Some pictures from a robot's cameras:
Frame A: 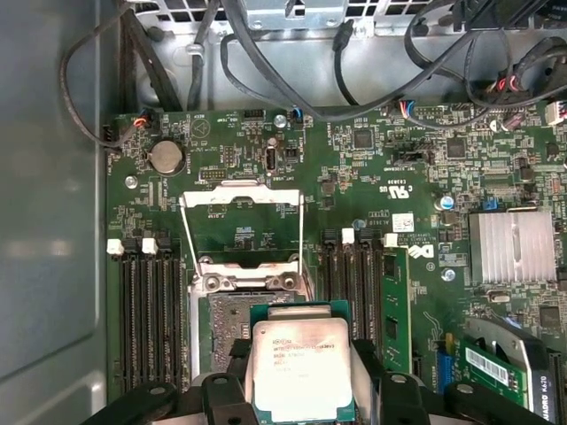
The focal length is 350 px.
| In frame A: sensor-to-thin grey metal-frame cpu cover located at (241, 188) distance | 8 inches |
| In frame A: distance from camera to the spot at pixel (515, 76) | 8 inches |
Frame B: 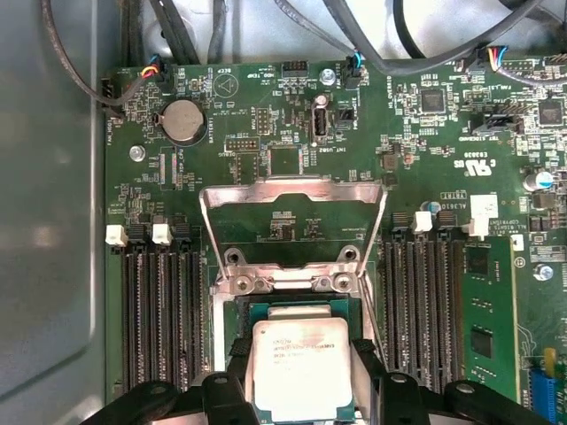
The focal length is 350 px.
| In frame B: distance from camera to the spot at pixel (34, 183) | 5 inches |
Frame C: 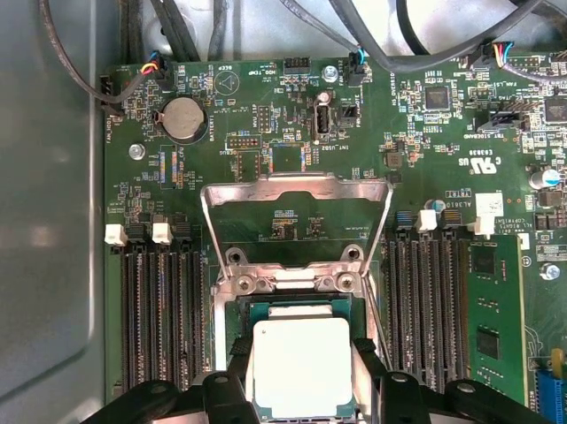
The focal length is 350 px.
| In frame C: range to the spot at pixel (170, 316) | 6 inches |
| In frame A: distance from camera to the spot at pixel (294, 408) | 6 inches |
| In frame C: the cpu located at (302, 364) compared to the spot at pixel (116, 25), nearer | the cpu located at (302, 364) |
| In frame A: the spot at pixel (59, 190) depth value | 7 inches |
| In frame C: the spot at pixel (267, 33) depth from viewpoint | 7 inches |
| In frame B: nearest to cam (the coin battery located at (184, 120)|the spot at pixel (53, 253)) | the spot at pixel (53, 253) |
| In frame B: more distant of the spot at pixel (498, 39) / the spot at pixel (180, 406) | the spot at pixel (498, 39) |
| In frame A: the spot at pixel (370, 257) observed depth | 8 inches |
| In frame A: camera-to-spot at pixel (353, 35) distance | 9 inches |
